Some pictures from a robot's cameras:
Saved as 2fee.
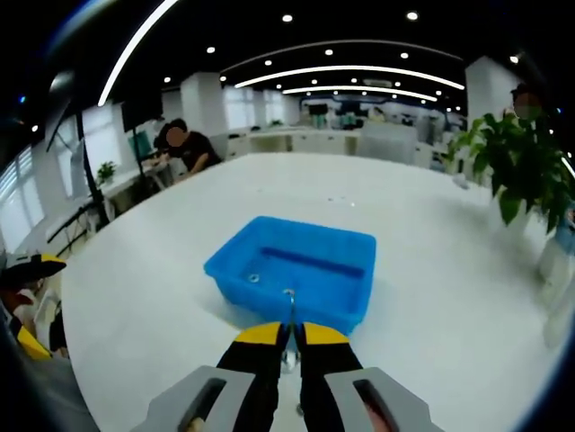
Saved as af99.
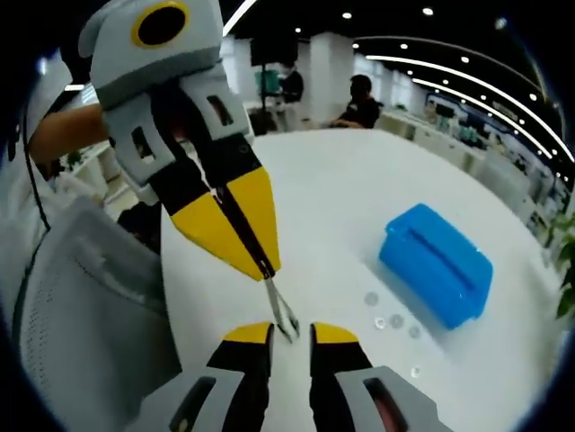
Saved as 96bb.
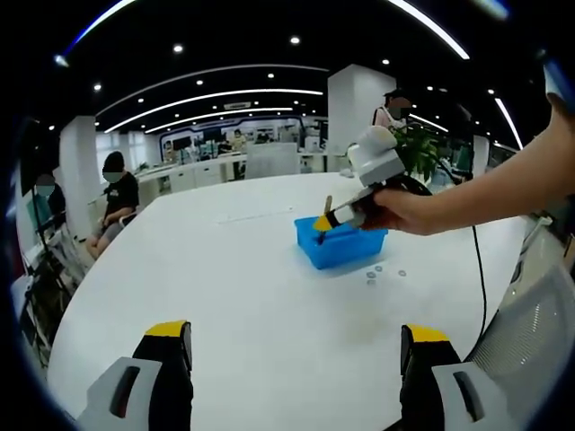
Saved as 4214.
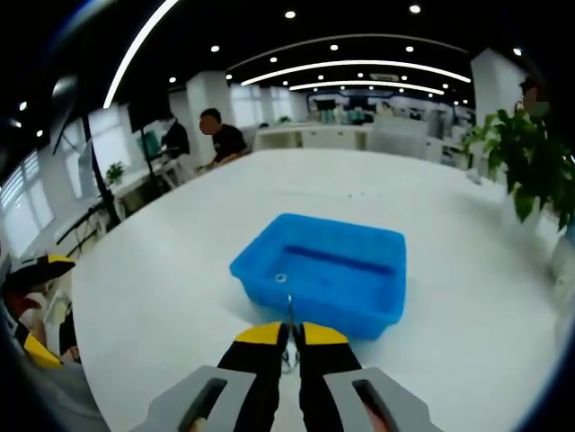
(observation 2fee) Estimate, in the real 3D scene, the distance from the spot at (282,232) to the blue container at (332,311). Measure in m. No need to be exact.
0.15
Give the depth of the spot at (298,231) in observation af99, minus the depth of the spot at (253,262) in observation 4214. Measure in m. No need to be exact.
0.07
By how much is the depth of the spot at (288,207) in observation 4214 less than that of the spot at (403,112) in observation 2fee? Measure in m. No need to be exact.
3.26
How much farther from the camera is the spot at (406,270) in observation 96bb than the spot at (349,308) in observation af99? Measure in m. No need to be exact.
0.14
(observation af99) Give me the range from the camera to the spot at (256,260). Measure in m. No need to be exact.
0.08
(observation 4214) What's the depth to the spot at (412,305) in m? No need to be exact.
0.18
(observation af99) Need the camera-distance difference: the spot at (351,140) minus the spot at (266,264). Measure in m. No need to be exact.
0.61
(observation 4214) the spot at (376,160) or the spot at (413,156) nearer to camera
spot at (376,160)
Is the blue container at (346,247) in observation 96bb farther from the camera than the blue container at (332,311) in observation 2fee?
Yes.
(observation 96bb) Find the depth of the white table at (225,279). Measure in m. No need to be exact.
0.33
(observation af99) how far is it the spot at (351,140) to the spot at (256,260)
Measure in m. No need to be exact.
0.77
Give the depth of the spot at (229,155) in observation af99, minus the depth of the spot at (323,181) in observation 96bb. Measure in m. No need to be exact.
-0.89
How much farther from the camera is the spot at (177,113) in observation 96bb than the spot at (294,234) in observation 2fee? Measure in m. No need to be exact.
3.53
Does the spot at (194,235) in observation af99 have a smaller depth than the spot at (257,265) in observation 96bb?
Yes.
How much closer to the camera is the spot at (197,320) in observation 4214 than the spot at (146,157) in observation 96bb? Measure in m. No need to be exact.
3.59
